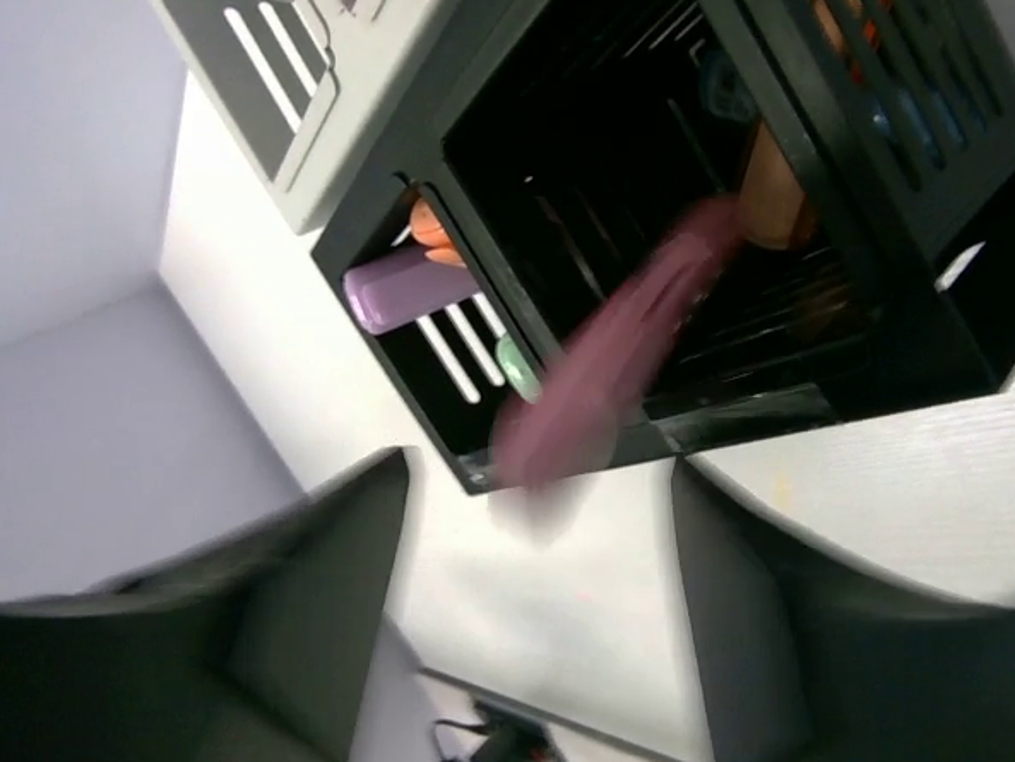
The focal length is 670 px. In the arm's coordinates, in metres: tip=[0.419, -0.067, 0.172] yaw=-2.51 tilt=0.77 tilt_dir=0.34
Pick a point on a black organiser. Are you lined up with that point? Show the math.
Black organiser: at (557, 130)
Going straight down, the gripper lands at: (602, 416)
Gap right in the picture ~ -0.048 m
Gap up in the picture ~ 0.049 m
Picture right, in the arm's axes = (cos(yaw), sin(yaw)) = (cos(-2.51), sin(-2.51)) = (-0.807, -0.590)
Picture up, in the arm's axes = (-sin(yaw), cos(yaw)) = (0.590, -0.807)
Move = gap right * picture right + gap up * picture up = -0.048 * (-0.807, -0.590) + 0.049 * (0.590, -0.807) = (0.068, -0.011) m
New position = tip + move = (0.419, -0.067) + (0.068, -0.011) = (0.487, -0.078) m
Distance to move = sqrt(0.068**2 + (-0.011)**2) = 0.069 m
Lined up (within 0.02 m)? 0.069 >= 0.02, so no
